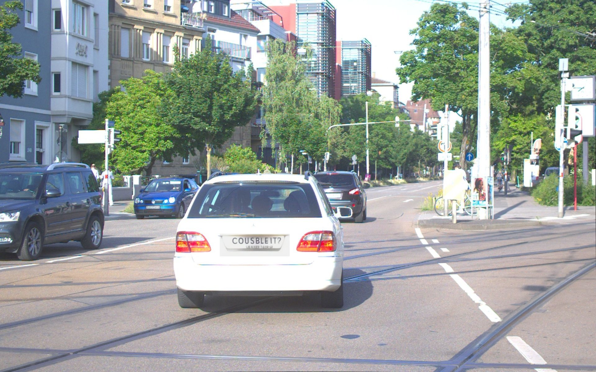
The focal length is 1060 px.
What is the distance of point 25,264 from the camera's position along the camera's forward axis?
1765cm

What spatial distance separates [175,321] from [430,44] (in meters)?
45.7

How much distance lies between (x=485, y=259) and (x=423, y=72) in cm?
3730

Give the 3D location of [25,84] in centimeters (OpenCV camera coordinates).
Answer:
(-731, -263, 2875)

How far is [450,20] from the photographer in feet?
179

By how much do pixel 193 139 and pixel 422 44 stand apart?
1309cm

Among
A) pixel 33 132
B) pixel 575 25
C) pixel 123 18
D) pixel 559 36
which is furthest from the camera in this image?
pixel 123 18

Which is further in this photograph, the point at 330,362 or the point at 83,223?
the point at 83,223

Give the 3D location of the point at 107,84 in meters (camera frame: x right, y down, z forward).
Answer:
(-11.09, -5.73, 62.48)

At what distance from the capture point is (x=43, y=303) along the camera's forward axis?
12460mm

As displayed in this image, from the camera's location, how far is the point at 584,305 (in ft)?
41.2

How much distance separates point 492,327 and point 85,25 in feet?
163

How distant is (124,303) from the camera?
40.6 ft

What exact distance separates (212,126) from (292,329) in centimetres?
4015

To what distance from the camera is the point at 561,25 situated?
5991 cm

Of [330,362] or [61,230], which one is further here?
[61,230]

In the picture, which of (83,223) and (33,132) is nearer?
(83,223)

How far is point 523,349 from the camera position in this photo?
925 cm

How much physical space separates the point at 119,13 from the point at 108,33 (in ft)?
6.75

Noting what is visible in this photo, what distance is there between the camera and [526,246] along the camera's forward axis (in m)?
23.1

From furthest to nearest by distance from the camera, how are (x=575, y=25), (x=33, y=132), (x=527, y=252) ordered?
(x=575, y=25)
(x=33, y=132)
(x=527, y=252)

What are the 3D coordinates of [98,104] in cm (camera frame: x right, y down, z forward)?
(-1088, -428, 5853)

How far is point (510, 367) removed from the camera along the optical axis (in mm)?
8576
